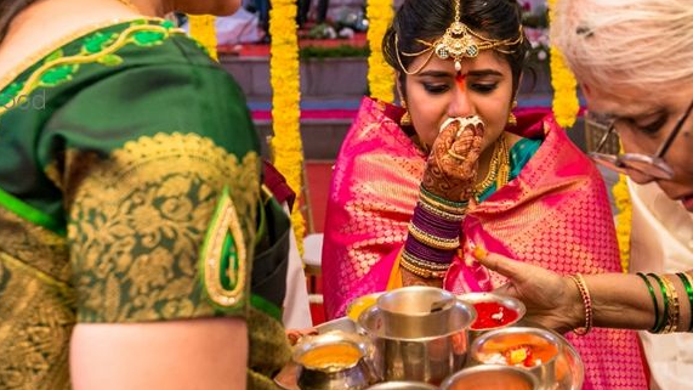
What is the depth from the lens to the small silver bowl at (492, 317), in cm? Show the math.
Edge pixels: (466, 303), (522, 303)
Real size across the line of sight ≈ 11.2 cm
Size in pixels = 522 - 466 = 56 px
Focal length ≈ 910 px
Depth = focal length * real size / size in pixels = 910 * 11.2 / 56 = 182.0 cm
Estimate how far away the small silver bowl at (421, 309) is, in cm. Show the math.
Edge pixels: (378, 315), (462, 305)
Real size across the line of sight ≈ 15.7 cm
Size in pixels = sqrt((462 - 378)^2 + (315 - 305)^2) = 85 px
Depth = focal length * real size / size in pixels = 910 * 15.7 / 85 = 168.1 cm
